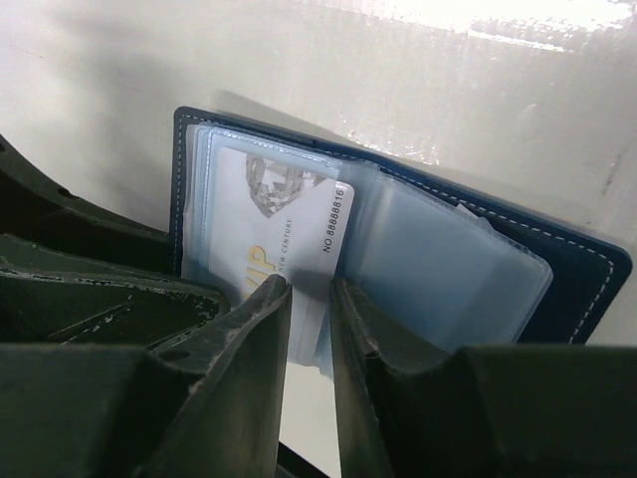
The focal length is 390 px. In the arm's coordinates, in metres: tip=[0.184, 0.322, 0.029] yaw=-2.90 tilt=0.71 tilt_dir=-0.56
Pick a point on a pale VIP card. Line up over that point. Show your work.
Pale VIP card: pixel (277, 218)
Where the gripper would land: (315, 280)
Gap right in the picture ≈ -0.015 m
Gap up in the picture ≈ 0.023 m
Picture right, in the arm's axes = (cos(yaw), sin(yaw)) = (cos(-2.90), sin(-2.90)) = (-0.971, -0.239)
Picture up, in the arm's axes = (-sin(yaw), cos(yaw)) = (0.239, -0.971)
Move = gap right × picture right + gap up × picture up = -0.015 × (-0.971, -0.239) + 0.023 × (0.239, -0.971) = (0.020, -0.019) m
New position = tip + move = (0.184, 0.322) + (0.020, -0.019) = (0.204, 0.303) m
Distance to move = √(0.020² + (-0.019)²) = 0.028 m
Lined up to begin with (within 0.02 m)? 0.028 ≥ 0.02, so no
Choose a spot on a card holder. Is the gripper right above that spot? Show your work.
Card holder: pixel (589, 269)
Where the gripper would land: (315, 280)
Gap right in the picture ≈ 0.086 m
Gap up in the picture ≈ 0.022 m
Picture right, in the arm's axes = (cos(yaw), sin(yaw)) = (cos(-2.90), sin(-2.90)) = (-0.971, -0.239)
Picture up, in the arm's axes = (-sin(yaw), cos(yaw)) = (0.239, -0.971)
Move = gap right × picture right + gap up × picture up = 0.086 × (-0.971, -0.239) + 0.022 × (0.239, -0.971) = (-0.078, -0.042) m
New position = tip + move = (0.184, 0.322) + (-0.078, -0.042) = (0.106, 0.280) m
Distance to move = √((-0.078)² + (-0.042)²) = 0.089 m
Lined up (within 0.02 m)? 0.089 ≥ 0.02, so no
